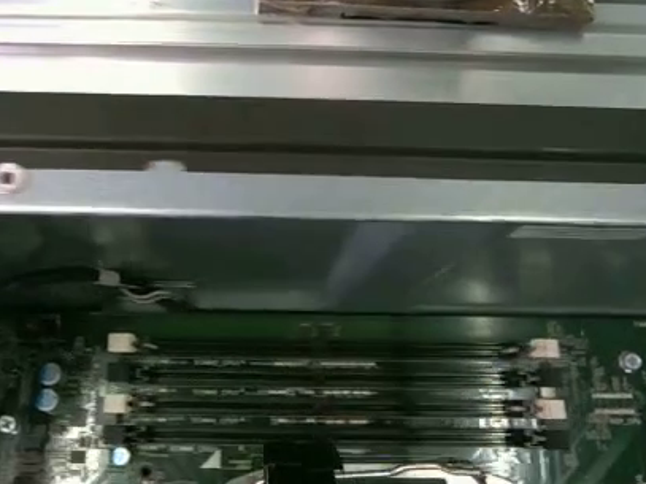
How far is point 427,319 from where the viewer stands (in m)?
0.245

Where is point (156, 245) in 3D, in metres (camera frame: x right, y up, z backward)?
(-0.044, -0.001, -0.162)

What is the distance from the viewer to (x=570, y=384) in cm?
24.7

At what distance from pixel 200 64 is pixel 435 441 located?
18.9cm

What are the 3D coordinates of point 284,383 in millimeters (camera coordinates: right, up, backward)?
(-14, -52, -233)

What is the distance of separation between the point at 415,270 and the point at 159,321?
0.338 feet

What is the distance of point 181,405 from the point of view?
8.90 inches

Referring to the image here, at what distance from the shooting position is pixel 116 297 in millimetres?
219

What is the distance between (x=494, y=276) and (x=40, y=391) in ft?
0.526

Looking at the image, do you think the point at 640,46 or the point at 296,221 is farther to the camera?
the point at 640,46

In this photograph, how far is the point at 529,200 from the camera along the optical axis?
97 mm

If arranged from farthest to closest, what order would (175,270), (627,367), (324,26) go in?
(324,26), (627,367), (175,270)

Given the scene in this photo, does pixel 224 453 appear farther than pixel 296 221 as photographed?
Yes

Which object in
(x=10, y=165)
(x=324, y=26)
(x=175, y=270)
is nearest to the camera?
(x=10, y=165)

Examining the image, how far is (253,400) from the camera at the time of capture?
0.230 meters

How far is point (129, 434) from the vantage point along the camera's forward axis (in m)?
0.209

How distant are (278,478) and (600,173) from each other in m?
0.088

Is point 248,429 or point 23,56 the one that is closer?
point 248,429

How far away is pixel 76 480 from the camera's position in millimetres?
217

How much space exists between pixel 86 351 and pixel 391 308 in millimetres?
114

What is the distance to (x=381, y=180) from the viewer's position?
0.095 metres

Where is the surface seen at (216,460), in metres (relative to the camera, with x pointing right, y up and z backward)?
(-0.038, -0.079, -0.224)
